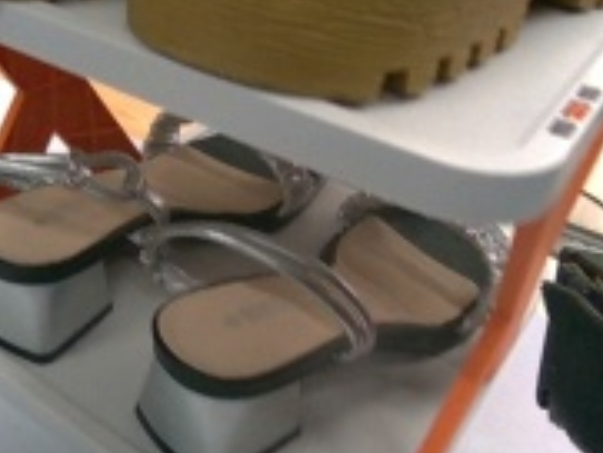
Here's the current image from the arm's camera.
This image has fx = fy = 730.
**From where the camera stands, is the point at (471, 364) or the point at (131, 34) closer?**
point at (131, 34)

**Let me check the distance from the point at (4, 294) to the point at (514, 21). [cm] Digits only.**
21.1

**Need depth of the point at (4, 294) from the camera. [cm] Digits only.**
28.3

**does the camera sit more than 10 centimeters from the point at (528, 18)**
Yes

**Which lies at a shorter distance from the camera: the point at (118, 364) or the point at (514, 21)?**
point at (514, 21)

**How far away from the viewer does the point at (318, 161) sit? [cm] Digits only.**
16.0

